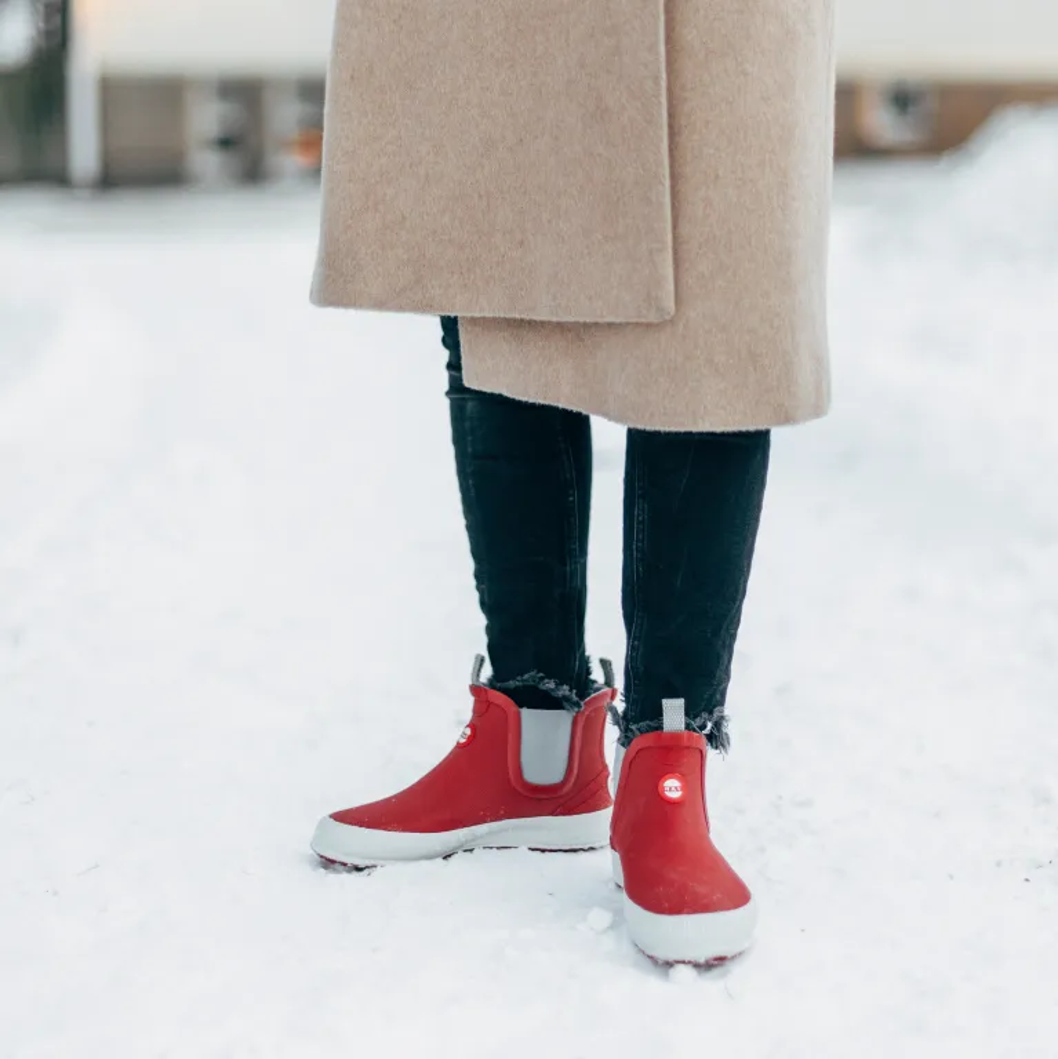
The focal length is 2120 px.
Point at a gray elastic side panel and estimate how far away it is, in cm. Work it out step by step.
Pixel: (545, 745)
Edge pixels: (542, 783), (548, 710)
Apparent size = √((548 - 542)² + (783 - 710)²) = 73 px
Physical size ≈ 6.6 cm
Distance = focal length · physical size / apparent size = 2120 · 6.6 / 73 = 191.7 cm
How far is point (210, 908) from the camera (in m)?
1.817
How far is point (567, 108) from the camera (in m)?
1.685
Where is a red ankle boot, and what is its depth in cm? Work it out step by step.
Pixel: (491, 789)
Edge pixels: (317, 852), (602, 750)
Apparent size = √((602 - 317)² + (852 - 750)²) = 303 px
Physical size ≈ 27.0 cm
Distance = focal length · physical size / apparent size = 2120 · 27.0 / 303 = 188.9 cm
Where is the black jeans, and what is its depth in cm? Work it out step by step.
Pixel: (553, 552)
Edge pixels: (442, 320), (727, 684)
Apparent size = √((727 - 442)² + (684 - 320)²) = 462 px
Physical size ≈ 39.3 cm
Distance = focal length · physical size / apparent size = 2120 · 39.3 / 462 = 180.3 cm
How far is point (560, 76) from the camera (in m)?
1.683
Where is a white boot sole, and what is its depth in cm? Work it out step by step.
Pixel: (458, 840)
Edge pixels: (312, 845), (607, 829)
Apparent size = √((607 - 312)² + (845 - 829)²) = 295 px
Physical size ≈ 26.4 cm
Distance = focal length · physical size / apparent size = 2120 · 26.4 / 295 = 189.7 cm
